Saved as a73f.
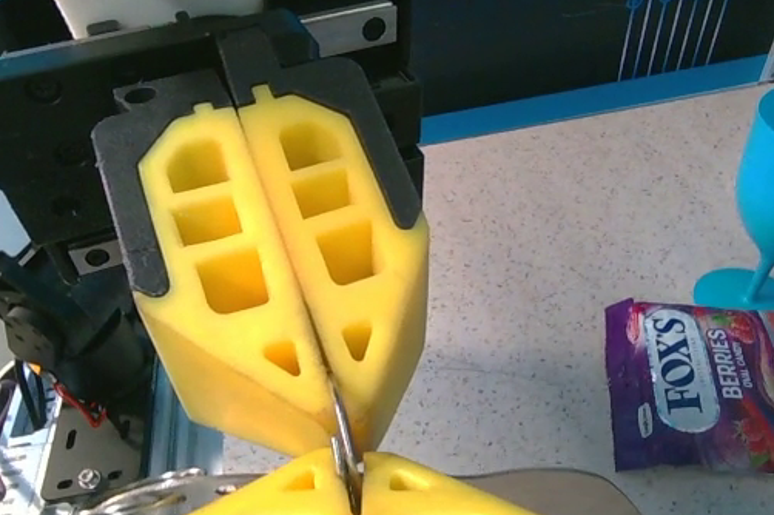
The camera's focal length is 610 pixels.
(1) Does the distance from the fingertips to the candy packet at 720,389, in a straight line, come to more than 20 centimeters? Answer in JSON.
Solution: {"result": true}
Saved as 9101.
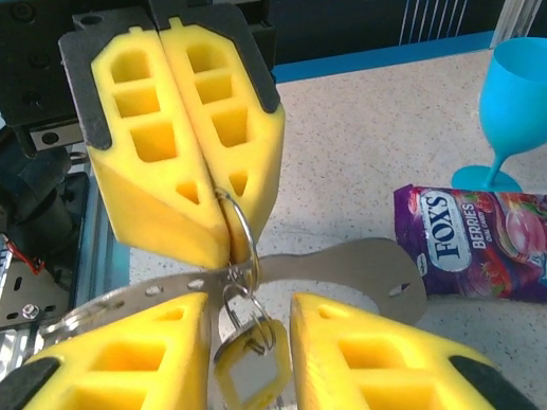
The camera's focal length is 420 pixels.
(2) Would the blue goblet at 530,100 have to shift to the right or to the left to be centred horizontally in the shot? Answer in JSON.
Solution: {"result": "left"}
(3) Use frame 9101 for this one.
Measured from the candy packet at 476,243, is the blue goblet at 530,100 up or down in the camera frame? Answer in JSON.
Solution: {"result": "up"}
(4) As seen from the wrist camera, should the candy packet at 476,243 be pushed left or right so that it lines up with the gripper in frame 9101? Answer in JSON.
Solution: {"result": "left"}
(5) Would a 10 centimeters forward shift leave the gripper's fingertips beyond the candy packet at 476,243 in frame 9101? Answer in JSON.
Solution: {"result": false}
